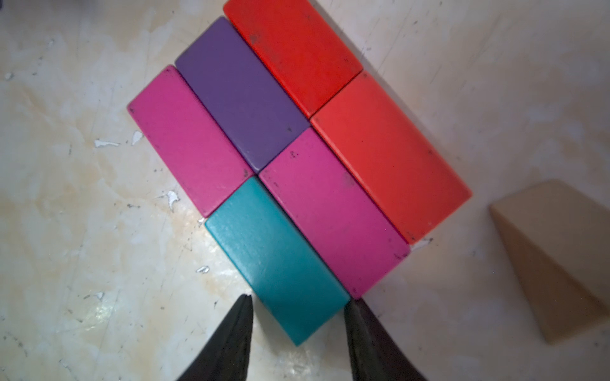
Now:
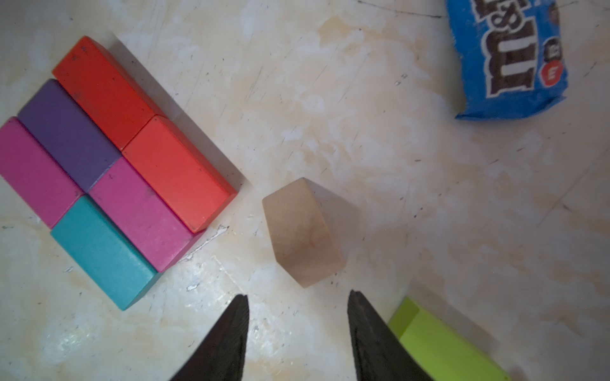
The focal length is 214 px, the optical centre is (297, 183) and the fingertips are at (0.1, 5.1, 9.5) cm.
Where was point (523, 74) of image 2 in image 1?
out of view
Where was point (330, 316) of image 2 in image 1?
out of view
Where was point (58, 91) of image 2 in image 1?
[230, 33]
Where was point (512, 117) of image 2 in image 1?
out of view
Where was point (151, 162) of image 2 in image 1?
[354, 135]
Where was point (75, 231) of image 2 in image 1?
[238, 226]
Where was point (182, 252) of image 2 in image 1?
[387, 273]
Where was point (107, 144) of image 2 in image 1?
[292, 107]
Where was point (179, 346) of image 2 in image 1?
out of view
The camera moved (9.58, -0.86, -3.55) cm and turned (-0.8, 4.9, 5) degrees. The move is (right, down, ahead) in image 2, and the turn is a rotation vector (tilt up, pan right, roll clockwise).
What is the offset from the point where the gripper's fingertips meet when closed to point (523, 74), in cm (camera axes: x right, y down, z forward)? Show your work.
Same point in image 1: out of view, so can't triangulate
Estimated depth ≈ 11.4 cm
Right of the camera ≈ 12.1 cm
Down from the camera ≈ -5.4 cm
Offset = (right, down, depth) − fingertips = (12.1, -5.4, 11.4) − (0.1, 5.1, 9.5) = (12.0, -10.5, 1.9) cm
Between the fingers? no
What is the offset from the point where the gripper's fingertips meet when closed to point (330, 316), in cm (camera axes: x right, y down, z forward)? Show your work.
Same point in image 1: out of view, so can't triangulate
Estimated depth ≈ 13.3 cm
Right of the camera ≈ 2.1 cm
Down from the camera ≈ 7.7 cm
Offset = (right, down, depth) − fingertips = (2.1, 7.7, 13.3) − (0.1, 5.1, 9.5) = (2.0, 2.6, 3.8) cm
Between the fingers? no
